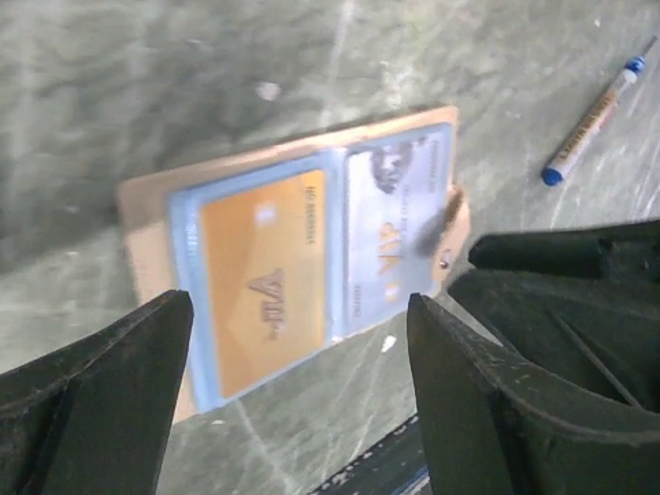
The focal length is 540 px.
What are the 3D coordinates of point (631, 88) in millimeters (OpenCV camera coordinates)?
(205, -108, 363)

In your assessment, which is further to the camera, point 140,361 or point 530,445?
point 140,361

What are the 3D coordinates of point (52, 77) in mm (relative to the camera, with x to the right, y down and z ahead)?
(-75, -46, 142)

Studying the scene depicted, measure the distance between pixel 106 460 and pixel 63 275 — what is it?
3.45 inches

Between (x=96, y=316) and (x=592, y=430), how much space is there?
0.512 ft

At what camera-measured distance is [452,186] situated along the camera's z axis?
271 mm

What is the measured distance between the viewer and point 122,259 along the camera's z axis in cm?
17.5

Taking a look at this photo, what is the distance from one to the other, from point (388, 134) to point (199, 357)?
4.73 inches

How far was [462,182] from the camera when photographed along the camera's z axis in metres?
0.280

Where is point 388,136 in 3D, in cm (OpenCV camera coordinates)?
(2.5, -4.8, 23.0)

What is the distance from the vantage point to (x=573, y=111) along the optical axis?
0.324 metres

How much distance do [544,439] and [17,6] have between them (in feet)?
0.489

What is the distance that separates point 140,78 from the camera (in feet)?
0.514

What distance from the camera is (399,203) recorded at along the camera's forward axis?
9.66 inches

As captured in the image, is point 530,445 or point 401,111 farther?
point 401,111

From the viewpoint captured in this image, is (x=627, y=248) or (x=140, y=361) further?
(x=627, y=248)

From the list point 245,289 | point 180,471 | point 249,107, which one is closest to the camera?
point 249,107

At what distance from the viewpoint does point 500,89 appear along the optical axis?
27.0cm

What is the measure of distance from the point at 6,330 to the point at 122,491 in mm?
84

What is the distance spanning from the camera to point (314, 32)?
0.188m

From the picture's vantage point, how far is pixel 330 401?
0.280m

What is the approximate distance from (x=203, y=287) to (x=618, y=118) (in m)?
0.318

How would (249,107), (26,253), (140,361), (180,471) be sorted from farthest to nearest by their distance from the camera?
(180,471), (249,107), (26,253), (140,361)
